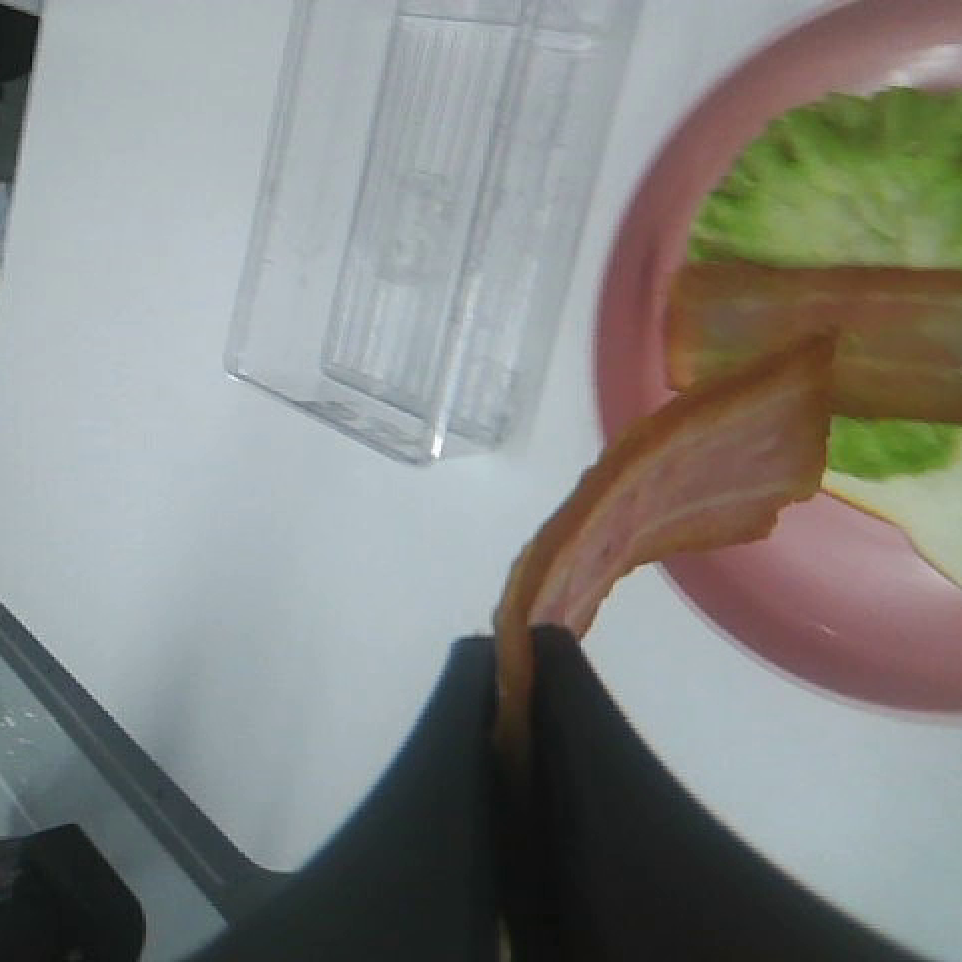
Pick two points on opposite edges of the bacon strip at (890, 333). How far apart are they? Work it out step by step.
Real span ≈ 4.3 cm
Opposite edges: (889, 415), (892, 267)
Span in pixels = √((892 − 889)² + (415 − 267)²) = 148 px
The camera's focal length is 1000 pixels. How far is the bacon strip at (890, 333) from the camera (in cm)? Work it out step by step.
Depth = focal length × real span / span in pixels = 1000 × 4.3 / 148 = 29.1 cm
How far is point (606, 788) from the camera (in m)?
0.083
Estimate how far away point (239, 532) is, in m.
0.535
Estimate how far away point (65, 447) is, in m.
0.654
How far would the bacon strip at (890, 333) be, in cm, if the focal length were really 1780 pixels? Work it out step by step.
Depth = focal length × real span / span in pixels = 1780 × 4.3 / 148 = 51.7 cm
